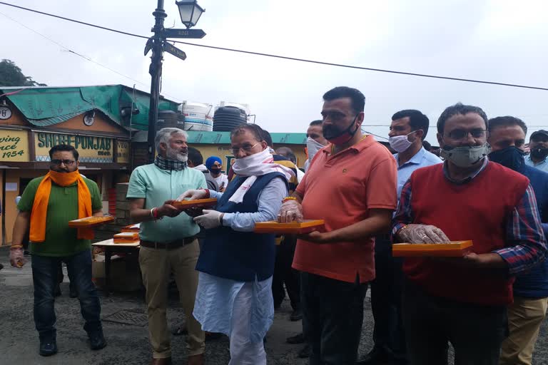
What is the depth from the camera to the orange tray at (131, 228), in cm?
606.2
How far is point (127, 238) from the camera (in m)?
5.54
